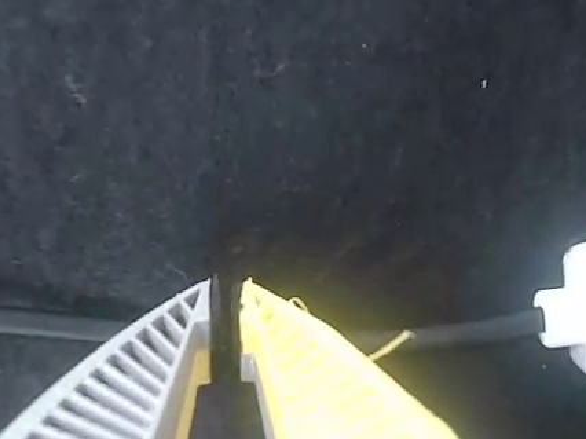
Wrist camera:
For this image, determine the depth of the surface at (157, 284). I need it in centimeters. 13
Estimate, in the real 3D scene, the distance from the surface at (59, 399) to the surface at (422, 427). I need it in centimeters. 5
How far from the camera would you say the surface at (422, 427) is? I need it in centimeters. 8
